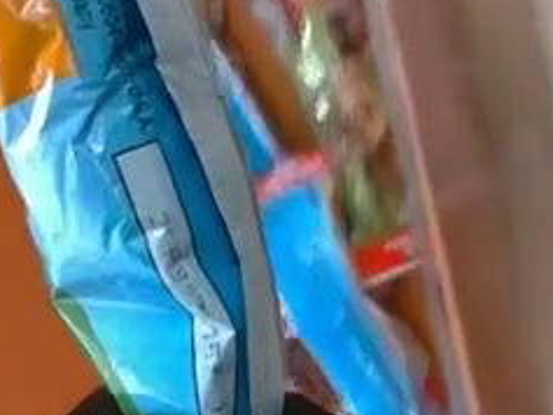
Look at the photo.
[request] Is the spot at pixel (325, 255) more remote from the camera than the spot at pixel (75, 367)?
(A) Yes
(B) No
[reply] B
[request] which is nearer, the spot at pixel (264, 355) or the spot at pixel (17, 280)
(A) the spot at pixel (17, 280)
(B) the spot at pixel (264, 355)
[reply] B
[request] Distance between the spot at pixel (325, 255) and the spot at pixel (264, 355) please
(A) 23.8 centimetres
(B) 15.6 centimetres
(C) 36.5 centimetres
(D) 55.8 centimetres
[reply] B
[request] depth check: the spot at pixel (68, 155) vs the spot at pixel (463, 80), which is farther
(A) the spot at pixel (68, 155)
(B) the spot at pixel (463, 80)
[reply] B
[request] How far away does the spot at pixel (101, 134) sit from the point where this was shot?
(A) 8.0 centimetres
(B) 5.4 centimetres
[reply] A
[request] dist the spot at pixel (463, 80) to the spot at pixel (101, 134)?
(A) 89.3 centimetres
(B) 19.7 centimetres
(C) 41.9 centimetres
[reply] B
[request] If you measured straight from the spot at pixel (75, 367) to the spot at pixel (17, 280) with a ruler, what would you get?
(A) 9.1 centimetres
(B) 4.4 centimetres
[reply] B
